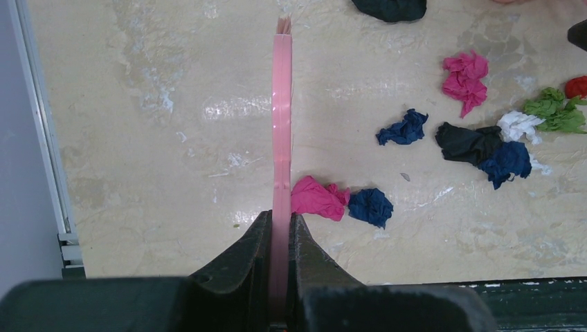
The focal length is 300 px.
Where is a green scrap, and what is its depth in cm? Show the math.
Position in the image: (565, 117)
Opposite edges: (554, 131), (557, 89)
Span in pixels = sqrt((557 - 554)**2 + (131 - 89)**2) = 42 px
Real span ~ 4.5 cm
Depth = focal length * real span / span in pixels = 300 * 4.5 / 42 = 32.1 cm
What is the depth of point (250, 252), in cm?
9.2
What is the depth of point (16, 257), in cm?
38.2
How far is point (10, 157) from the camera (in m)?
0.378
